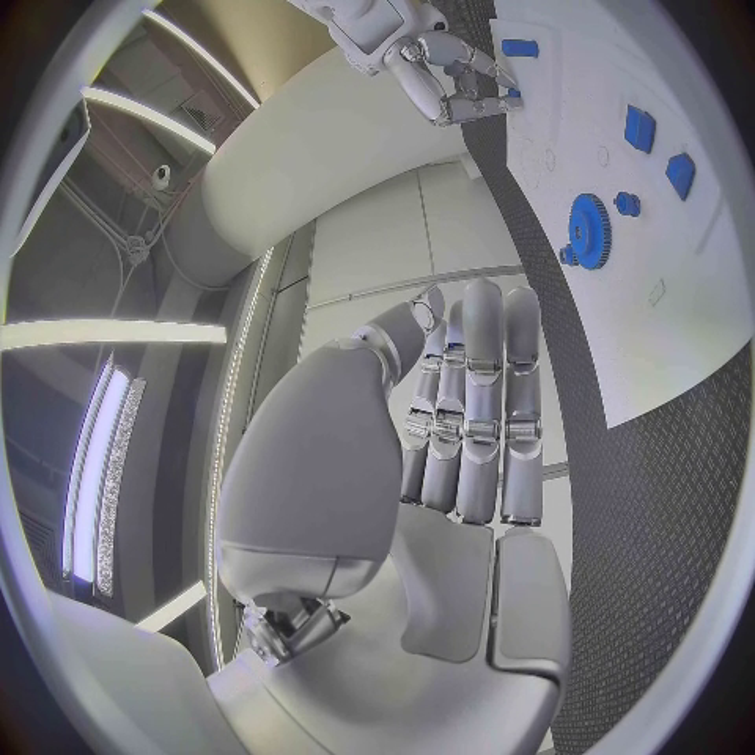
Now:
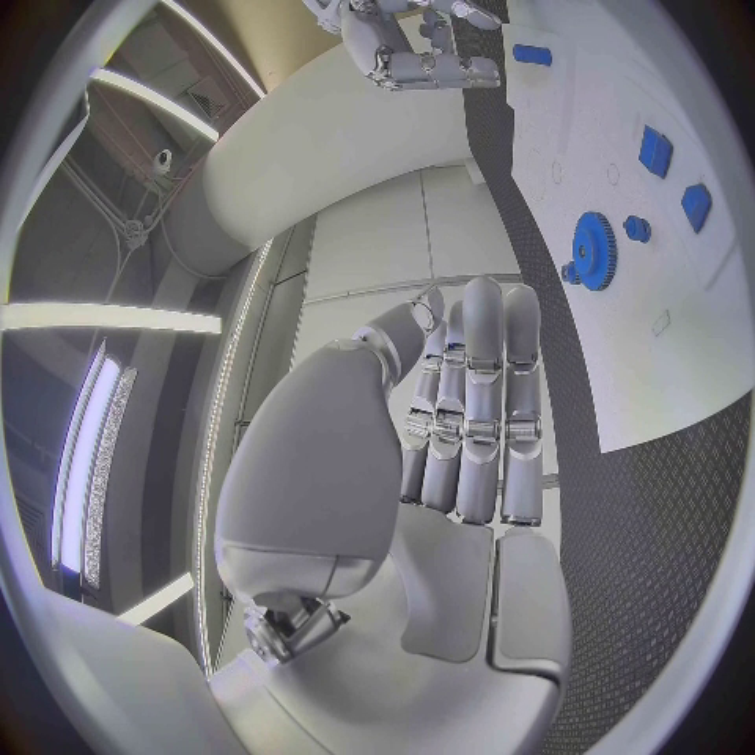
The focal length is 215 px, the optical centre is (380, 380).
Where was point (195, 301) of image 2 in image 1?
[199, 312]
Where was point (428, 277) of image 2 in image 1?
[429, 274]
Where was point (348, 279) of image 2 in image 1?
[350, 281]
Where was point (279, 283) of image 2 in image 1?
[281, 291]
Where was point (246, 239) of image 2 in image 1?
[247, 249]
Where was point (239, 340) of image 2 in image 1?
[244, 349]
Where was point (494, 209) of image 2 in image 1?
[492, 203]
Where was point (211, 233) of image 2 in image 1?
[212, 245]
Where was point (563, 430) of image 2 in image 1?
[570, 411]
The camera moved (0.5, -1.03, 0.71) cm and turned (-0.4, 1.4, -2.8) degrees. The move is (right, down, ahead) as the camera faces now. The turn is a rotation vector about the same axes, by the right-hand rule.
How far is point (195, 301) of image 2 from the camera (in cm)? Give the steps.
Same point in image 1: (199, 312)
Lens distortion: too large to triangulate
Depth by eye ≈ 143.5 cm
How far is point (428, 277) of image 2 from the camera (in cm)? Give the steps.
Same point in image 1: (429, 274)
Lens distortion: too large to triangulate
Depth by eye ≈ 108.5 cm
